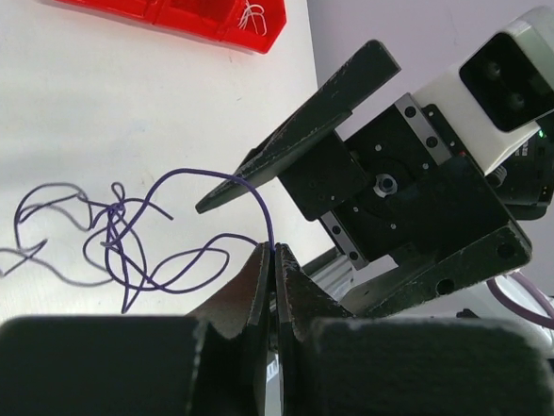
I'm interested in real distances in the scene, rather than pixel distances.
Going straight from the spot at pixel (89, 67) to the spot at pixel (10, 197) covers 174 mm.
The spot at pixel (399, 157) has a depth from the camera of 213 mm.
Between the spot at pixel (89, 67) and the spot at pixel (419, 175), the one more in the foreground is the spot at pixel (419, 175).
